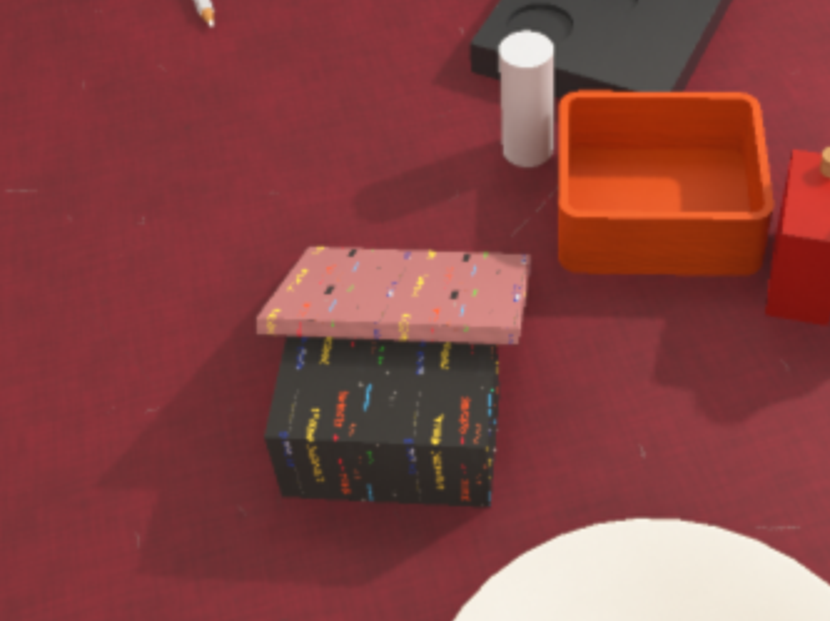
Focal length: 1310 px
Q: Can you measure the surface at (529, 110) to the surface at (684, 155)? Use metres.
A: 0.11
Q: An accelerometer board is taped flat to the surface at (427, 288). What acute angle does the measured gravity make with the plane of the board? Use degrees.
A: 57
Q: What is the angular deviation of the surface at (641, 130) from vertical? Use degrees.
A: 0
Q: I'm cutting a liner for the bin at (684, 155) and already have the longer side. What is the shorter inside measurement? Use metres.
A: 0.09
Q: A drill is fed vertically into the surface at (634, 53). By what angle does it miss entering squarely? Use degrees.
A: 0
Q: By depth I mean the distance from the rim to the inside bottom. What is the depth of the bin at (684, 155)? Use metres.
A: 0.05
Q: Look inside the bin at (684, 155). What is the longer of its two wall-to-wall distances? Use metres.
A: 0.11
